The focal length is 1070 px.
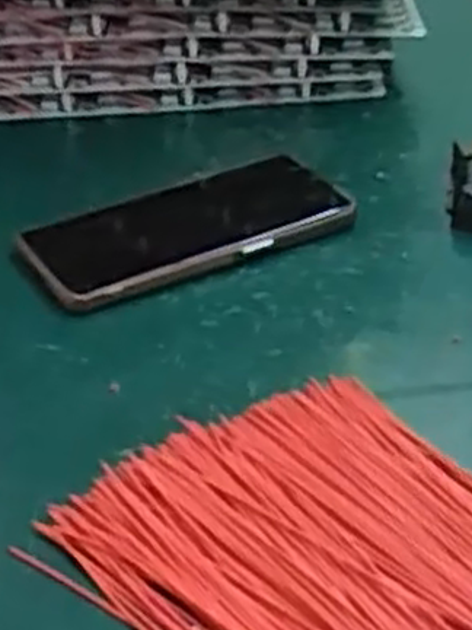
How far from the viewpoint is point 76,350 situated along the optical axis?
18.87 inches

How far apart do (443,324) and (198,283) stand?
120 mm

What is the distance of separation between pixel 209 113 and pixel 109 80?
6.4 centimetres

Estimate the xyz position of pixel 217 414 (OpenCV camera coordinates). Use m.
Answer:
(-0.007, 0.040, 0.422)

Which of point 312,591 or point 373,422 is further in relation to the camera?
point 373,422

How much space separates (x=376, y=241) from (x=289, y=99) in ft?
0.590

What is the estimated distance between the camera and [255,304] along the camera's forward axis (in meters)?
0.514

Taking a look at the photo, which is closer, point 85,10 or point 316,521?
point 316,521

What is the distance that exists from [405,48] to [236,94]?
0.356 ft

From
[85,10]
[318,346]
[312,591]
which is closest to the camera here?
[312,591]

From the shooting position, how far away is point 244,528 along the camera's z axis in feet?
1.194

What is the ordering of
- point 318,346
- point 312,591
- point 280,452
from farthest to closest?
point 318,346
point 280,452
point 312,591

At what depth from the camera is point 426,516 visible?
36.4 centimetres

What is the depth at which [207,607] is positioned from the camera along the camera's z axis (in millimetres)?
345

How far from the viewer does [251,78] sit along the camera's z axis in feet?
2.260

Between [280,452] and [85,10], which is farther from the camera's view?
[85,10]

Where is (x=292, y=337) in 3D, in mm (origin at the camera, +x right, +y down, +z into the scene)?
(26, 11, 486)

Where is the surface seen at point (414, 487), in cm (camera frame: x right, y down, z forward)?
(6.4, 6.2, 37.7)

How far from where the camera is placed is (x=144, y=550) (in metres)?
0.367

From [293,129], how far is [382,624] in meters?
0.407

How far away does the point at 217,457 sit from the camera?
397 millimetres

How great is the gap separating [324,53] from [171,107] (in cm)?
10.1

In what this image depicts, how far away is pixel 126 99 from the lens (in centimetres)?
69.5
